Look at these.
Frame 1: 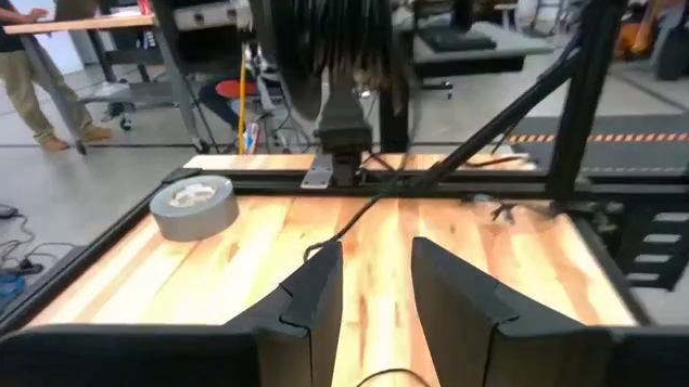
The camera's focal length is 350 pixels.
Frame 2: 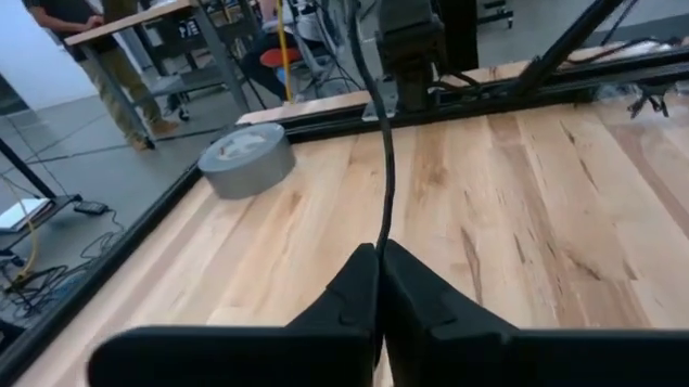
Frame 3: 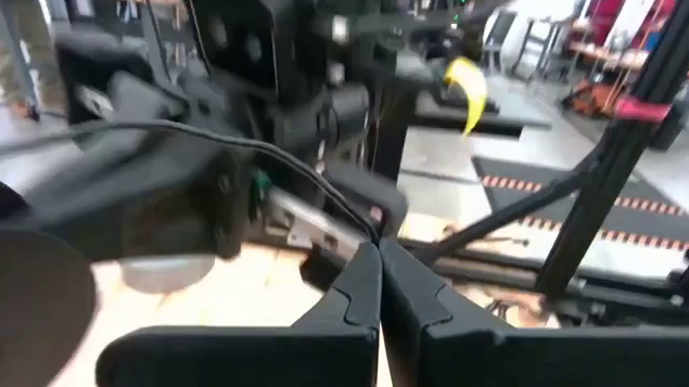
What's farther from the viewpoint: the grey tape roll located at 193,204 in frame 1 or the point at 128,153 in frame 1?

The point at 128,153 in frame 1.

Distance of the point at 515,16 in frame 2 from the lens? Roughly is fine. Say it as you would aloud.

Eleven feet.

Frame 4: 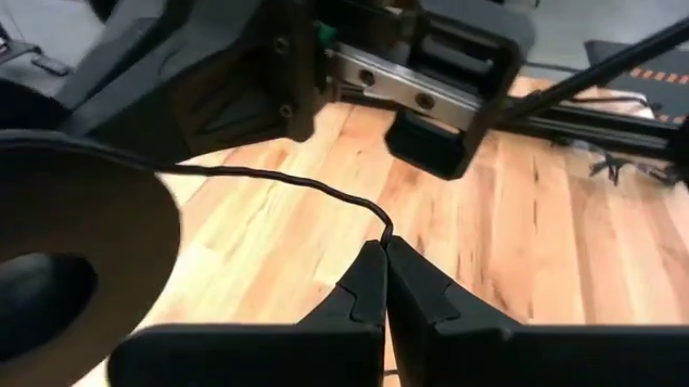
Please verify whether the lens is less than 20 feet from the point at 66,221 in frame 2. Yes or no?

Yes.

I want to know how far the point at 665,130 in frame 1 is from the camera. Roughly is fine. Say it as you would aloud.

Eight feet.

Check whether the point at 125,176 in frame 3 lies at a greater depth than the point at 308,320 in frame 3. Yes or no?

Yes.

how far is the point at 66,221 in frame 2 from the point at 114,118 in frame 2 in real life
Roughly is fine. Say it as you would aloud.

Three feet.

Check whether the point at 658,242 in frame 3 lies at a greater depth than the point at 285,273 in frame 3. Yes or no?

Yes.

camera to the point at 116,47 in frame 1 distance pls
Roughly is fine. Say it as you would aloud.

Ten feet.

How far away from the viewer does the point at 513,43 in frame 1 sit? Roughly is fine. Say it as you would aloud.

Three feet.

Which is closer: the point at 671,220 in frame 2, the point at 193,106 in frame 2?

The point at 671,220 in frame 2.

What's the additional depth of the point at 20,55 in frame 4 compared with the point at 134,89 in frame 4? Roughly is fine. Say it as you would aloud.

Seven feet.

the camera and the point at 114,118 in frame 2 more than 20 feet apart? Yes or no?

No.

